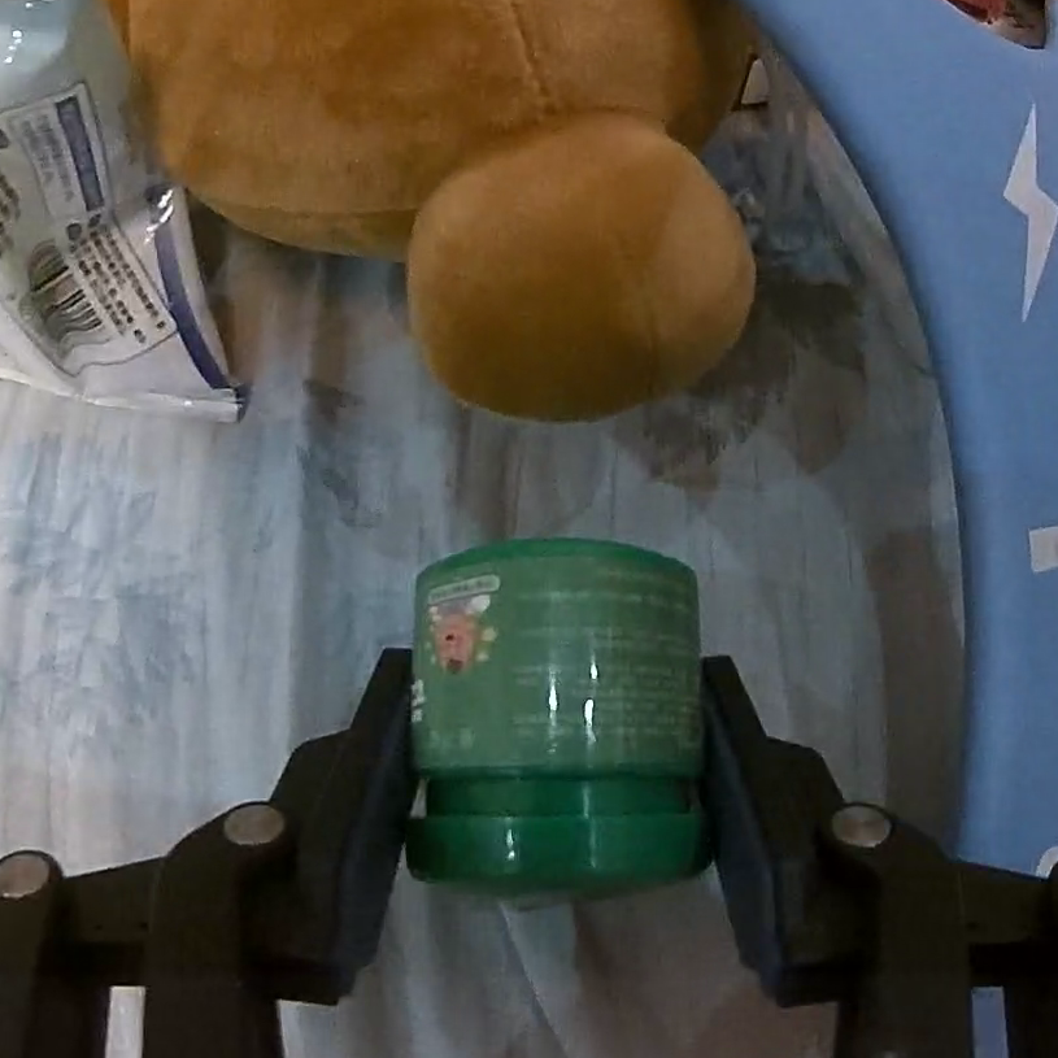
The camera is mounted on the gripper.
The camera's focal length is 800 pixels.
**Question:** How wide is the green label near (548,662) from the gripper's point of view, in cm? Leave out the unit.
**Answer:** 3.6

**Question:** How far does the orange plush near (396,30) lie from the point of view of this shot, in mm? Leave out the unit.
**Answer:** 77

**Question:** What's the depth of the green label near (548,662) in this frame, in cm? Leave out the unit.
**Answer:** 9.1

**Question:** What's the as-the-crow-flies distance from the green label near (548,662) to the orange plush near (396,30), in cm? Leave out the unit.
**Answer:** 7.4

